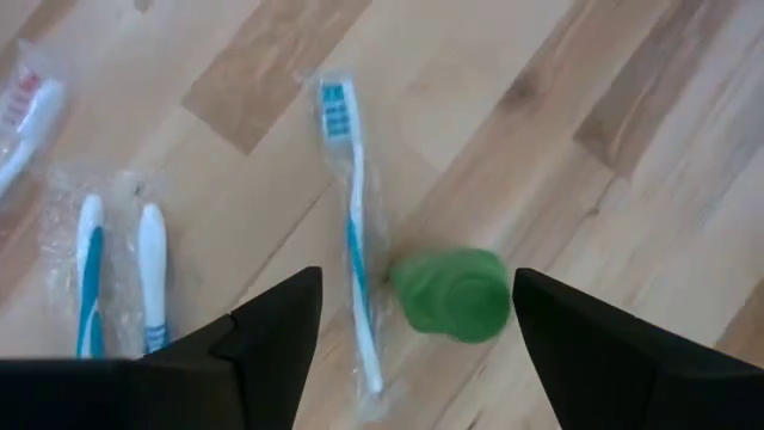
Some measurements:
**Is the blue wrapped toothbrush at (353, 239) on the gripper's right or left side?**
Going by the photo, left.

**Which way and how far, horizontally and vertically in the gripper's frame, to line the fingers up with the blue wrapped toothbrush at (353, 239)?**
The gripper should go 0.025 metres to the left and 0.025 metres down.

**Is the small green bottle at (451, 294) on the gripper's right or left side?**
Going by the photo, right.

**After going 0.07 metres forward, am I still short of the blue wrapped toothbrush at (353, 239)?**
yes

